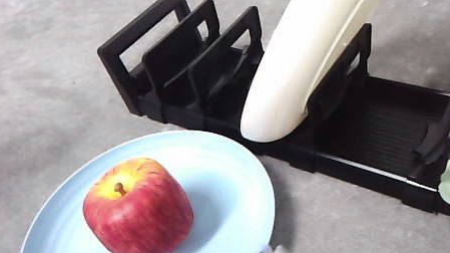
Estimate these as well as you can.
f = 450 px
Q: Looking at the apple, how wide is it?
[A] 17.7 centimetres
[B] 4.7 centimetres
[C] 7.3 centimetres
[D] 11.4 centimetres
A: [C] 7.3 centimetres
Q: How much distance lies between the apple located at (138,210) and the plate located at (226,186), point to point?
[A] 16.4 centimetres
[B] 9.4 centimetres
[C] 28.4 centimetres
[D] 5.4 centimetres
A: [B] 9.4 centimetres
